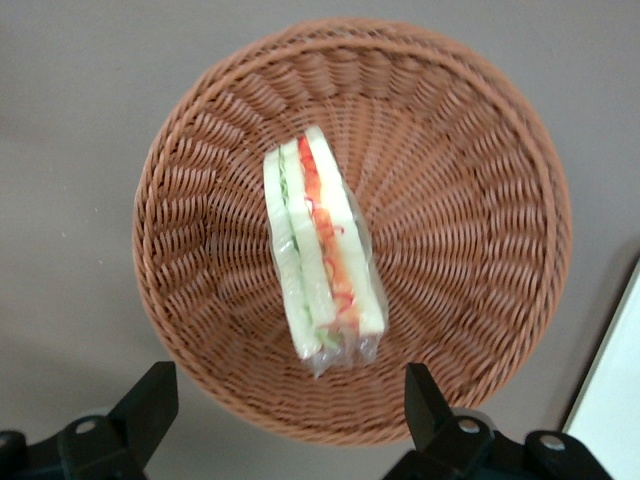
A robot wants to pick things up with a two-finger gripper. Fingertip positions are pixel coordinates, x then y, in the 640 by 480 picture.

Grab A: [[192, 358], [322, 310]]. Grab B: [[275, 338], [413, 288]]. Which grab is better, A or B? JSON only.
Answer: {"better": "B", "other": "finger_hits_object"}

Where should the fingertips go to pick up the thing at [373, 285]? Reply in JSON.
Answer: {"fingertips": [[260, 304], [393, 242]]}

